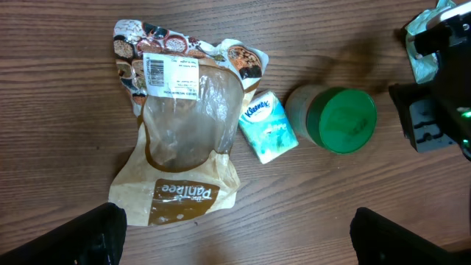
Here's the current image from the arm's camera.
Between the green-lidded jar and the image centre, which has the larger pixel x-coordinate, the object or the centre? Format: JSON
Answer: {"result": "the object"}
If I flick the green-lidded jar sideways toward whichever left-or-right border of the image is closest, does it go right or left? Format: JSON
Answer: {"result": "right"}
